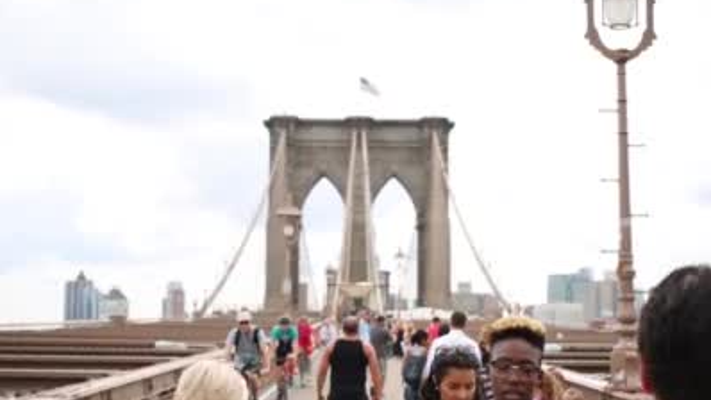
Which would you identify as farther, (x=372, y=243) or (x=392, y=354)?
(x=372, y=243)

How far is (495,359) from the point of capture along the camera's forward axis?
362 centimetres

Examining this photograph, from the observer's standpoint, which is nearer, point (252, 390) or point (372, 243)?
point (252, 390)

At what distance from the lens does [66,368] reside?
14.8 metres

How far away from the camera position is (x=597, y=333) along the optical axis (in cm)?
3212

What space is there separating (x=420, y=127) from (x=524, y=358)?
70.3 meters

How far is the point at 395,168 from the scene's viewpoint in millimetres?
73839

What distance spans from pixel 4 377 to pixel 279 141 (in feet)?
197

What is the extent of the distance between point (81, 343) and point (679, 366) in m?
19.9

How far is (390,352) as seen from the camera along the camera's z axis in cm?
3454

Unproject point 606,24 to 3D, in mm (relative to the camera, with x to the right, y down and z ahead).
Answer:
(2231, -1564, 10036)

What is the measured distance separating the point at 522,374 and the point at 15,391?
1049cm

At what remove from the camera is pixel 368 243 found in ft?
229

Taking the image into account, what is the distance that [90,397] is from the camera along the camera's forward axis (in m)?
8.67

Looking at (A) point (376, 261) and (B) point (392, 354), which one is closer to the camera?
(B) point (392, 354)

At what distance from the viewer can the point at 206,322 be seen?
146ft

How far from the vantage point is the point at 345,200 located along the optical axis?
7014 centimetres

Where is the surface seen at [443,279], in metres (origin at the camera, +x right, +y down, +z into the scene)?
(5.40, 4.85, 69.09)

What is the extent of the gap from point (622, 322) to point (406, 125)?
6532 centimetres

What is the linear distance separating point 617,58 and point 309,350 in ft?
55.9

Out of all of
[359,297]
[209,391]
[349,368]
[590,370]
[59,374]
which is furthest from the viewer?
[359,297]

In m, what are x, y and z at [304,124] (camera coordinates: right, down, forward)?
(-3.31, -4.94, 73.78)

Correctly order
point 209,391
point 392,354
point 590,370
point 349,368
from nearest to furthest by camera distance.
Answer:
point 209,391
point 349,368
point 590,370
point 392,354
